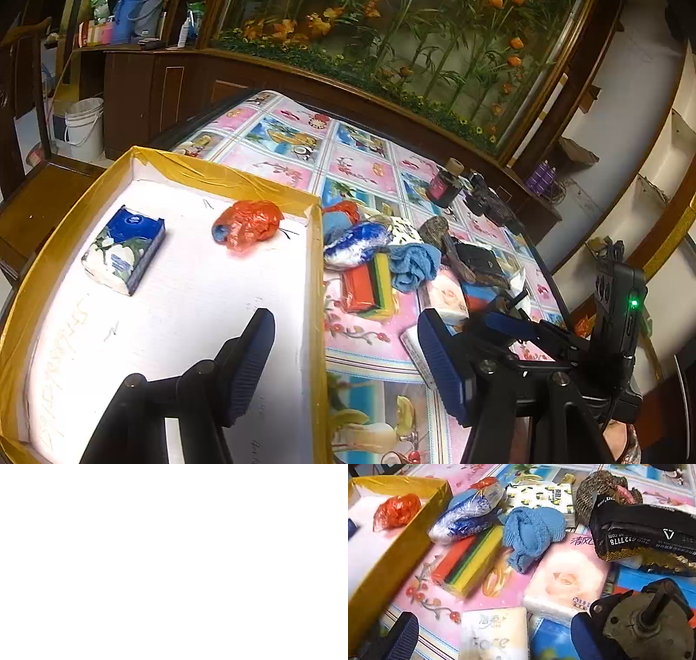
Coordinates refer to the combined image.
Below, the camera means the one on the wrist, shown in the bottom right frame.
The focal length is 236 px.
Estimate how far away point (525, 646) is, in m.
0.14
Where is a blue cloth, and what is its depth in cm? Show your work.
Position in the image: (527, 532)
Endpoints: (510, 548), (555, 509)
Apparent span = sqrt((555 - 510)^2 + (548 - 509)^2) = 60 px
Physical span ≈ 4.9 cm
Distance = focal length * physical span / apparent span = 236 * 4.9 / 60 = 19.3 cm
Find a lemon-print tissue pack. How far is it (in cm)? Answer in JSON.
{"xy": [547, 498], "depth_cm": 22.9}
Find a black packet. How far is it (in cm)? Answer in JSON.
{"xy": [654, 532], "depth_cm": 13.9}
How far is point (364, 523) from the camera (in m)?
0.32
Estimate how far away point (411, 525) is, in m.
0.23
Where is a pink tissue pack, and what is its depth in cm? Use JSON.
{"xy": [566, 586], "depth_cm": 16.1}
